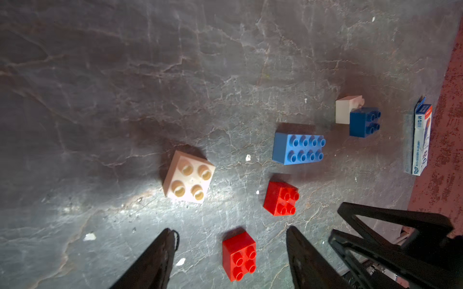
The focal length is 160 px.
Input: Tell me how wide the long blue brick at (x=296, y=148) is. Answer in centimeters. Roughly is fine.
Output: ~3 cm
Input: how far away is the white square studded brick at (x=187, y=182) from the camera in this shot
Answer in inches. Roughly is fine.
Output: ~5 in
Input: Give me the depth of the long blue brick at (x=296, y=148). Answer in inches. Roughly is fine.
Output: ~7 in
